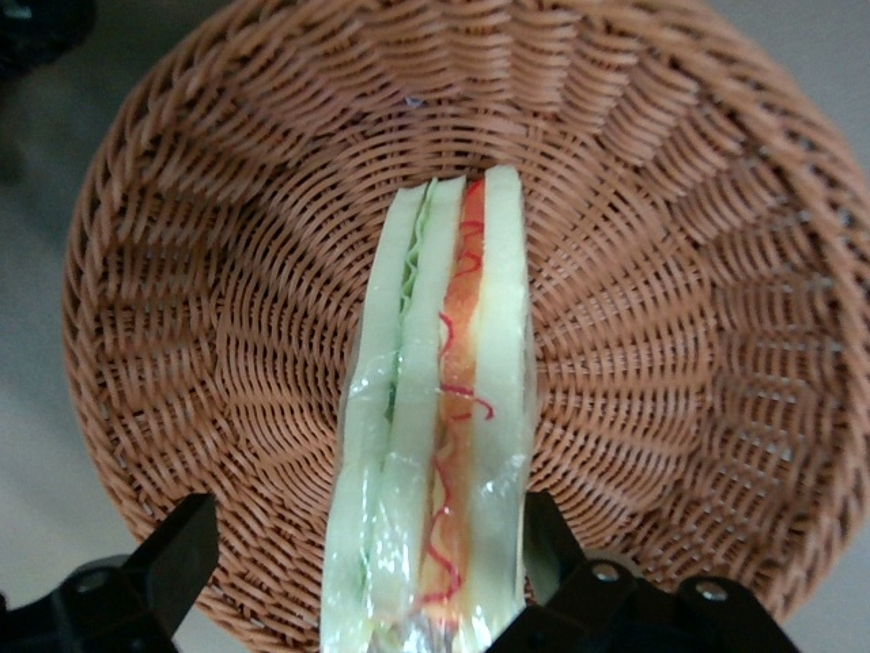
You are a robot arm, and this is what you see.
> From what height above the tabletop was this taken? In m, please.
0.224 m
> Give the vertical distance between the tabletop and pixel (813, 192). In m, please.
0.057 m
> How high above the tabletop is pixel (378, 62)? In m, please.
0.031 m
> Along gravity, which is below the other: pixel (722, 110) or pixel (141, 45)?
Pixel (141, 45)
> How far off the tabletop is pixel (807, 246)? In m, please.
0.051 m
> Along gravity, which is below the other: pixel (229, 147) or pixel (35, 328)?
Pixel (35, 328)
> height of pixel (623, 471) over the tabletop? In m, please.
0.018 m
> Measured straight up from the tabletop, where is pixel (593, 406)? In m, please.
0.019 m
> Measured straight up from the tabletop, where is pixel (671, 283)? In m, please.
0.017 m
